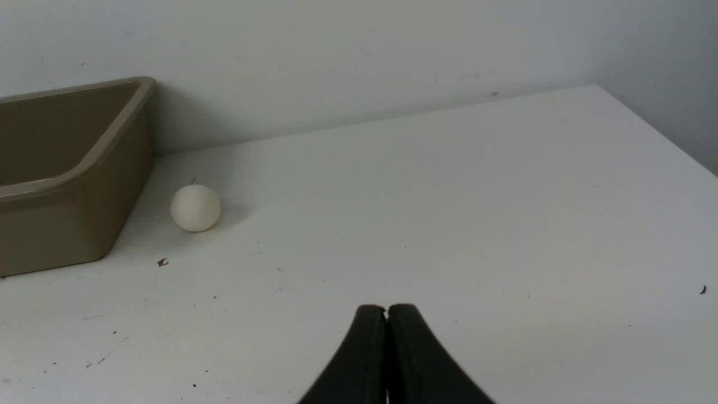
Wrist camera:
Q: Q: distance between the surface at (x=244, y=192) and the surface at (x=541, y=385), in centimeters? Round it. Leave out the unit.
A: 38
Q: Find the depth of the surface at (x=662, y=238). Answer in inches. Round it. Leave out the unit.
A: 14
